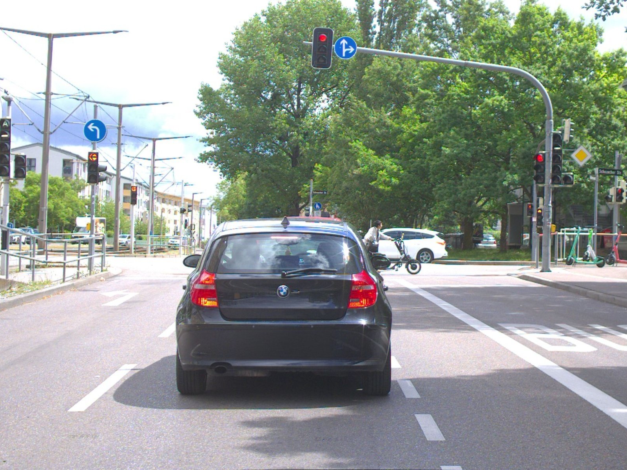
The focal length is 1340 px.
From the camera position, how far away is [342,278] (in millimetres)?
10152

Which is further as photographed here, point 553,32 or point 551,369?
point 553,32

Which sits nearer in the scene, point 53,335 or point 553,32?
point 53,335

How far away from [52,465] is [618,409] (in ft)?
15.0

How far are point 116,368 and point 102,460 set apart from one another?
4.82 metres

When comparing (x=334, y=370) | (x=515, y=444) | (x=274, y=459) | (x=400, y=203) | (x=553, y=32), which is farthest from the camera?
(x=400, y=203)

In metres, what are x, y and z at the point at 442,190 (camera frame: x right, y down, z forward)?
(6.99, -2.39, 72.78)

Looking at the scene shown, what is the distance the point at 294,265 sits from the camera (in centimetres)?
1070

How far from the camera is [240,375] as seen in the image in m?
10.2

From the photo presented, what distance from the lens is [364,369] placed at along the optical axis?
10.0 meters

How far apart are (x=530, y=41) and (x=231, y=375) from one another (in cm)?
5557

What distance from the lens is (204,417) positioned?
9.76 metres

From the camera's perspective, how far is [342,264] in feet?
35.3

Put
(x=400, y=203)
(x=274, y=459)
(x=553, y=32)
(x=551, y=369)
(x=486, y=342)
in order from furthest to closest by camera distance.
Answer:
1. (x=400, y=203)
2. (x=553, y=32)
3. (x=486, y=342)
4. (x=551, y=369)
5. (x=274, y=459)

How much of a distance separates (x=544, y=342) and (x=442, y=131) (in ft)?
182

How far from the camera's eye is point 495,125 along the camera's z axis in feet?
203

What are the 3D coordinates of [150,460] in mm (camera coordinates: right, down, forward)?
(-980, 1348, 8106)

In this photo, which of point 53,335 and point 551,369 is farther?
point 53,335

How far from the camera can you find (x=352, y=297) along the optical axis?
1014 centimetres

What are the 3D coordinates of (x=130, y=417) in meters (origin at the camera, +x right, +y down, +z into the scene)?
(-1.32, 1.32, 9.75)

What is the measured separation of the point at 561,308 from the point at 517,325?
3495mm

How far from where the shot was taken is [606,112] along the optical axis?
61.0 meters

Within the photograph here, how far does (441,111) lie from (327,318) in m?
63.8
